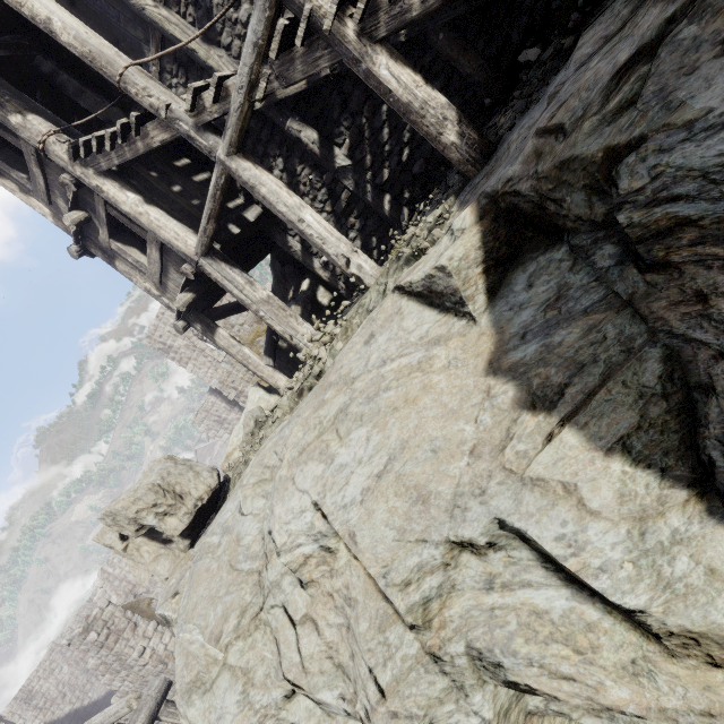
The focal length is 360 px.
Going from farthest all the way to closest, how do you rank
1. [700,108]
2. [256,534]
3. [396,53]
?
1. [256,534]
2. [396,53]
3. [700,108]

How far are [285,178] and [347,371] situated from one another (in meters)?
5.48

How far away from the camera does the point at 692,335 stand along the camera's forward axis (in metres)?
2.19

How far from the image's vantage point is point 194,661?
4.87m

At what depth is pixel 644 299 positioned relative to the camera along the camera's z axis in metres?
2.46

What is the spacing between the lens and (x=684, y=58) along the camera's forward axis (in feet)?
6.43

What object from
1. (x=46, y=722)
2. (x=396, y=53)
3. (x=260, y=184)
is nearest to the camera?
(x=396, y=53)

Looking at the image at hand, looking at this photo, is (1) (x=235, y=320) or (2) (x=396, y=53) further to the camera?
(1) (x=235, y=320)

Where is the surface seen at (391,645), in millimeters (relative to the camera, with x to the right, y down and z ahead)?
(246, 2329, 2975)

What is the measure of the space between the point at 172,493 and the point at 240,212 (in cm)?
607

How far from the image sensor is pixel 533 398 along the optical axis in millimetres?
2711

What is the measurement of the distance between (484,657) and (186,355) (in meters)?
23.0

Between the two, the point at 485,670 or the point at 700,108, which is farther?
the point at 485,670

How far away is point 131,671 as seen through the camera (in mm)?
14492

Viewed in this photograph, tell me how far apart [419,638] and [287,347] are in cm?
800

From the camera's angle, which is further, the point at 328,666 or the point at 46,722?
the point at 46,722

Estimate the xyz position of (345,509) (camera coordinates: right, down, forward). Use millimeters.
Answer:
(-159, 1427, 3498)

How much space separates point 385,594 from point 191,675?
3.79m

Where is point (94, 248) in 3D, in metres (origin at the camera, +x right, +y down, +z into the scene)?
(-6.28, -2.67, 8.49)

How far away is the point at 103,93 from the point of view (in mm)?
7969

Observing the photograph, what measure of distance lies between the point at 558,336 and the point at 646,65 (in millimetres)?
1717

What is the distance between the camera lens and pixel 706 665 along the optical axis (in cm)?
179

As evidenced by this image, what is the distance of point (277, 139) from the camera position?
7.29m
